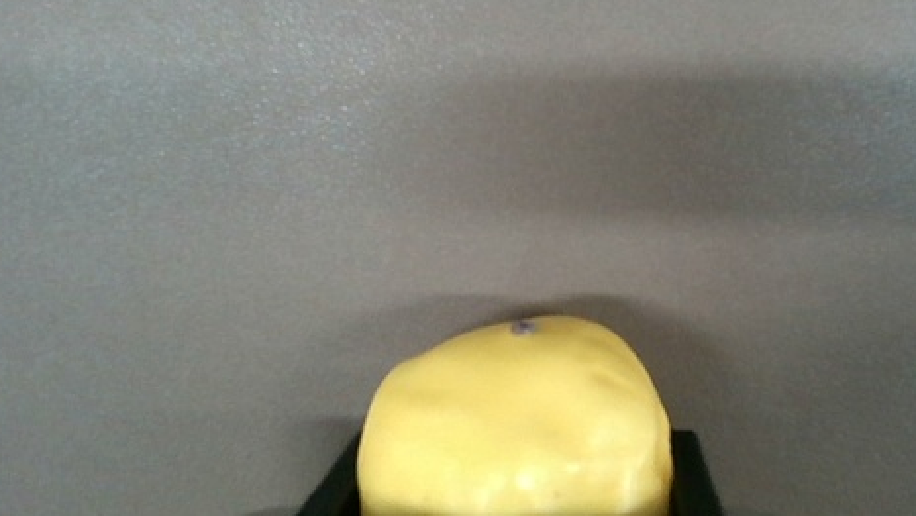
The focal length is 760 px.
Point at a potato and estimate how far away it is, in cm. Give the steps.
Position in the image: (508, 464)
Opposite edges: (359, 496), (669, 496)
Apparent span = 669 − 359 = 310 px
Actual span ≈ 5.4 cm
Depth = focal length × actual span / apparent span = 760 × 5.4 / 310 = 13.2 cm
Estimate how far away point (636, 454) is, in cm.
12.9
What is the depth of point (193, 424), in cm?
16.4
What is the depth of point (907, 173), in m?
0.151
